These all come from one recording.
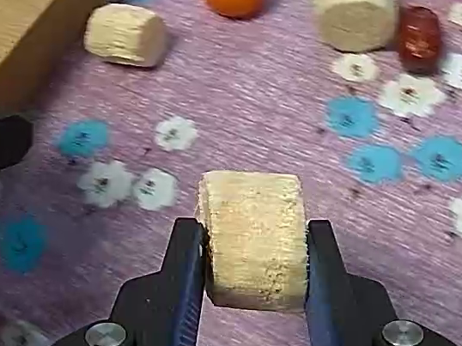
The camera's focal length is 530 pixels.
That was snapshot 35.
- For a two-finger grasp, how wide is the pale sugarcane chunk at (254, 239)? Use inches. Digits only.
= 0.8
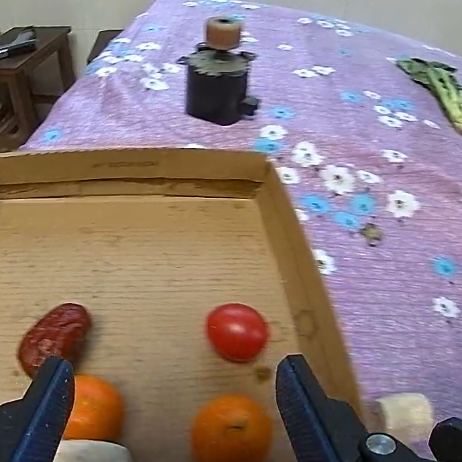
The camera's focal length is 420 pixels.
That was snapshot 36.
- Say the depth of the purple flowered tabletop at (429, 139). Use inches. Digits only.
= 14.7
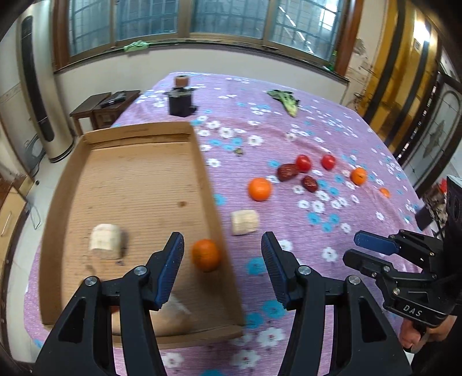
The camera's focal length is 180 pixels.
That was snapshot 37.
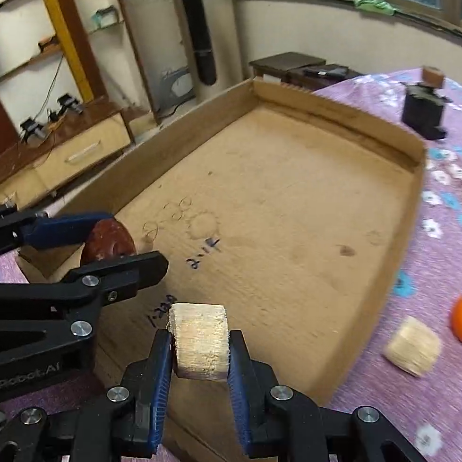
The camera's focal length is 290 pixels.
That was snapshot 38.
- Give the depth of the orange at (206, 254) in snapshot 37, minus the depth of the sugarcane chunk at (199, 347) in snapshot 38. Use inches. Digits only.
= 2.2
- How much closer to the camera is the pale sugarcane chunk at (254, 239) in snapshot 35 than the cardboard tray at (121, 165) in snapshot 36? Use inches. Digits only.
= 6.4
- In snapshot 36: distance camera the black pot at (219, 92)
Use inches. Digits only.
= 13.3
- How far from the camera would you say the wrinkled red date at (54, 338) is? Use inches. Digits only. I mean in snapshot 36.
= 7.4
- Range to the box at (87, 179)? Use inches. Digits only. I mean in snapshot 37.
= 8.6
